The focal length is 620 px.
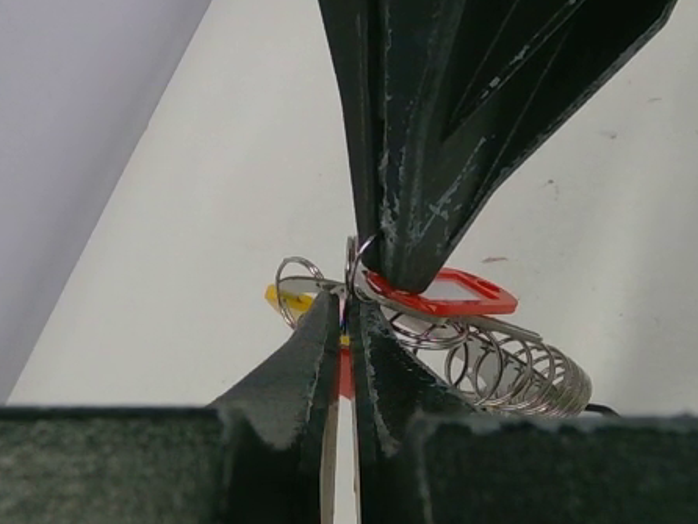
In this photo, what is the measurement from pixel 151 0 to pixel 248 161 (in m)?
0.286

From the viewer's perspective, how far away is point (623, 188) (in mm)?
334

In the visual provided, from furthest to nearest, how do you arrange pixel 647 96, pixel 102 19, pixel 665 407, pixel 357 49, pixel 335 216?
1. pixel 102 19
2. pixel 335 216
3. pixel 647 96
4. pixel 665 407
5. pixel 357 49

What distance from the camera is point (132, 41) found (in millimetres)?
675

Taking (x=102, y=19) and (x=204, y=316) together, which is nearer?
(x=204, y=316)

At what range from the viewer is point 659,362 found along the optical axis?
11.50 inches

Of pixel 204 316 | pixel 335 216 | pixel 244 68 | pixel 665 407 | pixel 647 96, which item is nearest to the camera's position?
pixel 665 407

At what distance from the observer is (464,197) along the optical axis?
4.99 inches

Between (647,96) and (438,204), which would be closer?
(438,204)

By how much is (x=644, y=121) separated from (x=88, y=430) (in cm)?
36.9

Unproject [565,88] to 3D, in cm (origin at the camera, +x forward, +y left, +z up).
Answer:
(12.3, -4.4, 3.5)

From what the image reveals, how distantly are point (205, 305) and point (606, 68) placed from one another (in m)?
0.421

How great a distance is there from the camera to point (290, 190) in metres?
0.494

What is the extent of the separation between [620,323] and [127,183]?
52.0 cm

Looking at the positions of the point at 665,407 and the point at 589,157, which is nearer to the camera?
the point at 665,407

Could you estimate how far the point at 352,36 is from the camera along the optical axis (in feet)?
0.341

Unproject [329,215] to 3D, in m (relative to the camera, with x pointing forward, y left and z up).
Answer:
(0.459, 0.015, 0.035)

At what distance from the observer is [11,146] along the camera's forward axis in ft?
1.977

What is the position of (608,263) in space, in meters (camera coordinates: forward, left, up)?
(0.324, -0.137, -0.001)

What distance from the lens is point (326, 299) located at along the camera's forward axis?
13.6cm

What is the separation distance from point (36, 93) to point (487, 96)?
0.623m

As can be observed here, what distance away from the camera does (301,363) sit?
0.321ft

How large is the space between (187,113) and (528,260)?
0.426m
